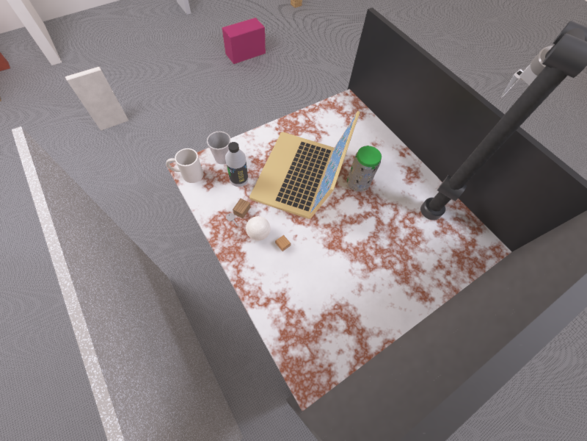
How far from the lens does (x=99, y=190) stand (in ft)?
6.34

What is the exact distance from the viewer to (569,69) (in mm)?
542

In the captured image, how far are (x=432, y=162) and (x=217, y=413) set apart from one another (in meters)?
1.18

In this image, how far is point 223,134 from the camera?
1.00 metres

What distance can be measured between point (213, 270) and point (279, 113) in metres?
1.28

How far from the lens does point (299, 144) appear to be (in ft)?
3.59

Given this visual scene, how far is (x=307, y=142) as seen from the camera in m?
1.10

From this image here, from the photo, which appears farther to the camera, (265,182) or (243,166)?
(265,182)

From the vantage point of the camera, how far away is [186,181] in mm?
1005

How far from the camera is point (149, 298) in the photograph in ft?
3.40

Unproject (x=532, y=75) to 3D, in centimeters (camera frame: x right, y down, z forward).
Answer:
(68.8, -41.7, 89.2)

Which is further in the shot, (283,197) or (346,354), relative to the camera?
(283,197)

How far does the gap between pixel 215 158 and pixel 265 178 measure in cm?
18.1

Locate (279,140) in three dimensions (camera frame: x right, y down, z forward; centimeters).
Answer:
(-5.1, -28.5, 109.7)

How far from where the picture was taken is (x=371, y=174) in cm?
94.3

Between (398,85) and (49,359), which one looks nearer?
(398,85)

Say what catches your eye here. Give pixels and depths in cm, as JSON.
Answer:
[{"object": "jar", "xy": [364, 168], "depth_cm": 91.8}, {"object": "cup", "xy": [219, 142], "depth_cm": 103.2}, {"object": "block", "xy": [282, 242], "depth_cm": 90.3}, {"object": "laptop", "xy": [301, 173], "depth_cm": 103.5}]

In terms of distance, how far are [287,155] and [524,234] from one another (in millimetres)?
757
